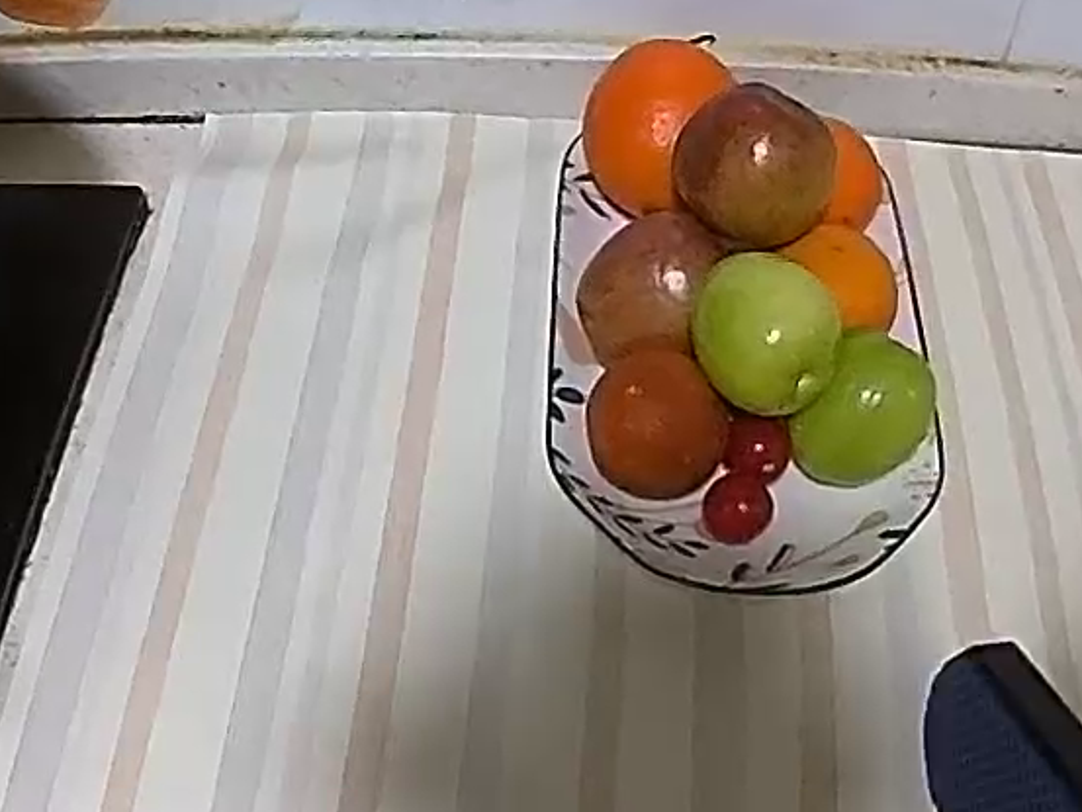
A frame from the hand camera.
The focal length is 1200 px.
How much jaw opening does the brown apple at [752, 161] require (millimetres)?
My estimate is 63 mm.
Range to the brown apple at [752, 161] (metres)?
0.449 m.
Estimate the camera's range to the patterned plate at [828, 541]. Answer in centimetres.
43.7 cm.
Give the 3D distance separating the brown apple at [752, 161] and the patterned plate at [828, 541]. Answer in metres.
Best guess: 0.149 m.
